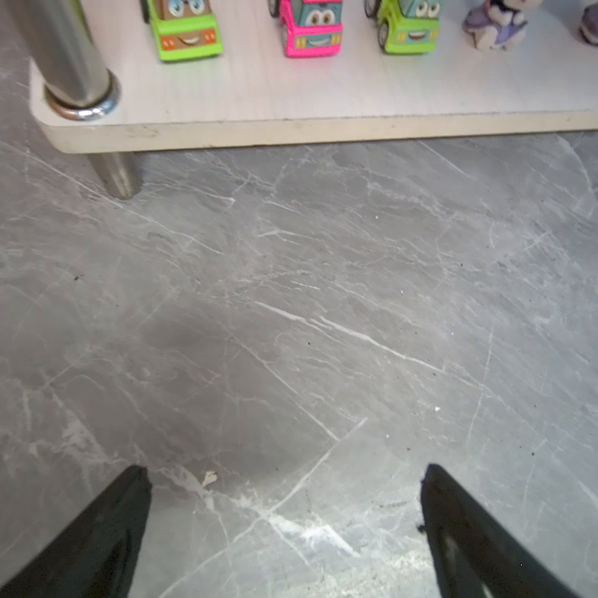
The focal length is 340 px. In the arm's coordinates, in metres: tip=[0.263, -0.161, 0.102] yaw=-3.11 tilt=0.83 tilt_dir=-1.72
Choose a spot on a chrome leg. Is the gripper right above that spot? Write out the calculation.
Chrome leg: at (83, 92)
Going straight down, the gripper lands at: (255, 453)
Offset right in the image ≈ -0.083 m
Offset up in the image ≈ 0.137 m
Image right, in the arm's axes = (cos(yaw), sin(yaw)) = (cos(-3.11), sin(-3.11)) = (-1.000, -0.032)
Image up, in the arm's axes = (-sin(yaw), cos(yaw)) = (0.032, -1.000)
Move = offset right · image right + offset up · image up = -0.083 · (-1.000, -0.032) + 0.137 · (0.032, -1.000) = (0.087, -0.134) m
Target = tip + move = (0.263, -0.161) + (0.087, -0.134) = (0.350, -0.295) m
Length of the move = √(0.087² + (-0.134)²) = 0.160 m
Lined up (within 0.02 m)? 0.160 ≥ 0.02, so no
